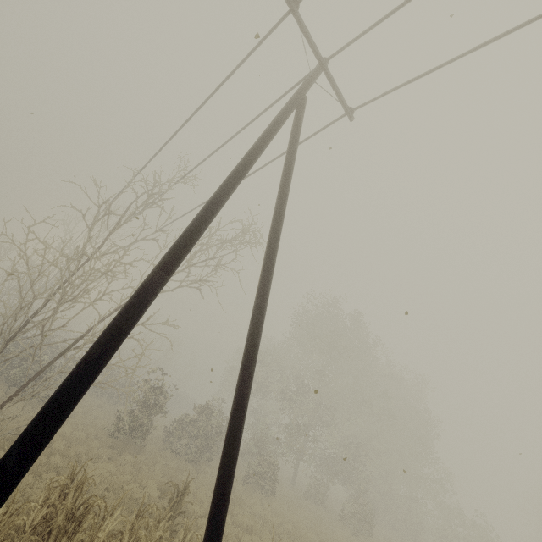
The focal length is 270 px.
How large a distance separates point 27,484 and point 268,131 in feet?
39.4

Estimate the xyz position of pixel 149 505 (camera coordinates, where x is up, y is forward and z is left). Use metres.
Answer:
(-5.95, 6.89, 3.09)

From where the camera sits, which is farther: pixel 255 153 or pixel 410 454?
pixel 410 454

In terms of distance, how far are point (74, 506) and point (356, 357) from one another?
85.6ft

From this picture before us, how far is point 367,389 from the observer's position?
2739 centimetres

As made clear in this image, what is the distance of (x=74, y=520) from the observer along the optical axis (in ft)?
18.0

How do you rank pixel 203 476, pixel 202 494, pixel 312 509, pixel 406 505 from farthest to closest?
pixel 406 505 → pixel 312 509 → pixel 203 476 → pixel 202 494

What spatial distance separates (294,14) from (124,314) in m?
7.17

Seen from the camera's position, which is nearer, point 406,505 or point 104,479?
point 104,479

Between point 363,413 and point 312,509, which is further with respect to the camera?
point 363,413

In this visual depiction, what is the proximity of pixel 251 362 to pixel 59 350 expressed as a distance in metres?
24.5

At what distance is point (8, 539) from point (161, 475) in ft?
30.9

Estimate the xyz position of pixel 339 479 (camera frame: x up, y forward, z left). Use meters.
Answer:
(-18.31, 23.77, -5.98)

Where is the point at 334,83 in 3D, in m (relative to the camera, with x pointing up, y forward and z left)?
(4.70, 6.79, -1.58)

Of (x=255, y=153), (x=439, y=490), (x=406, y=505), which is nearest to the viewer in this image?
(x=255, y=153)

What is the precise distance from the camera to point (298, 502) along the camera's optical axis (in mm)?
19141

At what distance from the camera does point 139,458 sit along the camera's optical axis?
13.7 m

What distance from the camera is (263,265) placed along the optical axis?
489 centimetres

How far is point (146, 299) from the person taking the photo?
3387 mm

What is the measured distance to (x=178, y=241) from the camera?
149 inches

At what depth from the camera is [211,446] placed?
58.1 feet

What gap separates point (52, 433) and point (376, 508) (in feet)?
94.1

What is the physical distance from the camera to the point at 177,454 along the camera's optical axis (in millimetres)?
17781
